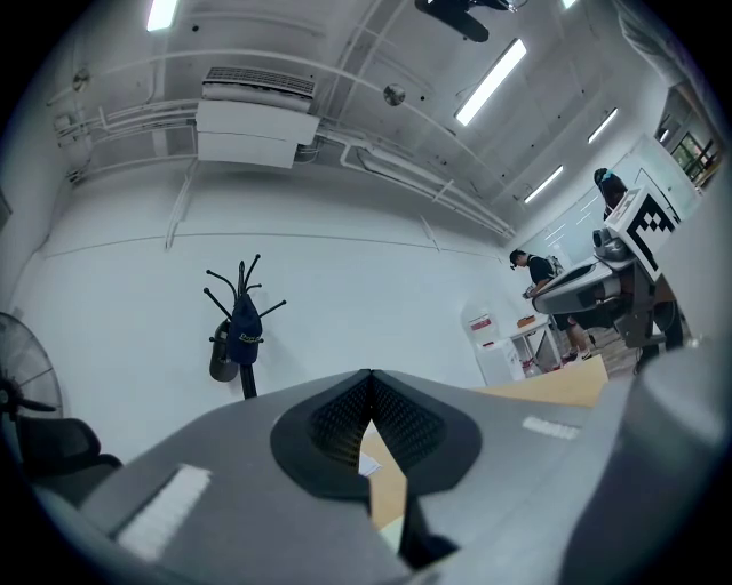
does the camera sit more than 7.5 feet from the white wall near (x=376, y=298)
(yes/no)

no

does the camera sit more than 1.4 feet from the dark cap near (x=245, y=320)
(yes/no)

yes

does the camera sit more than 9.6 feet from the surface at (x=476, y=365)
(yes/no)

no

